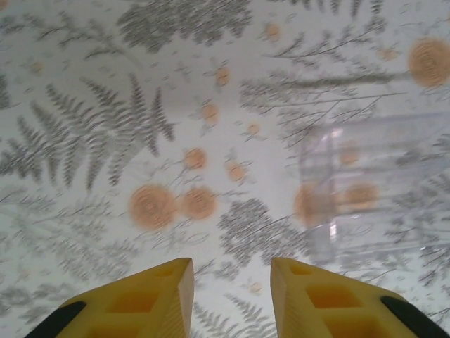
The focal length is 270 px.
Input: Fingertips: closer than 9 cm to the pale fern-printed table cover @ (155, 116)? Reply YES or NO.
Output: NO.
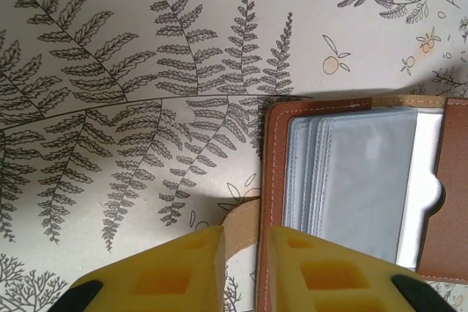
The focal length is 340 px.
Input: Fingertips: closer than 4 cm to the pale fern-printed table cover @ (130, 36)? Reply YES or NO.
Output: NO.
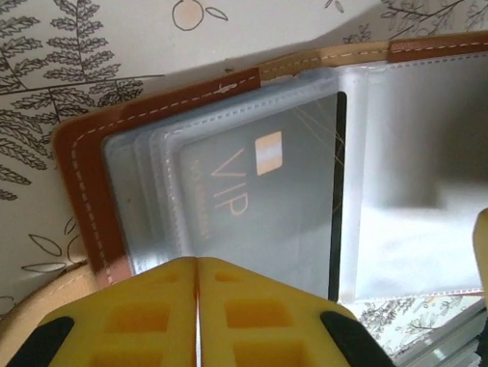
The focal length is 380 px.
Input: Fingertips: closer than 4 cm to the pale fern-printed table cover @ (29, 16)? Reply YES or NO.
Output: NO.
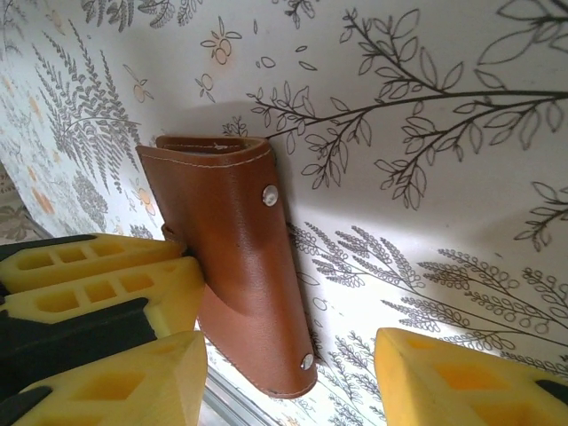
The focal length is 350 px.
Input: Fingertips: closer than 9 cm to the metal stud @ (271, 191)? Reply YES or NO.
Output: YES.
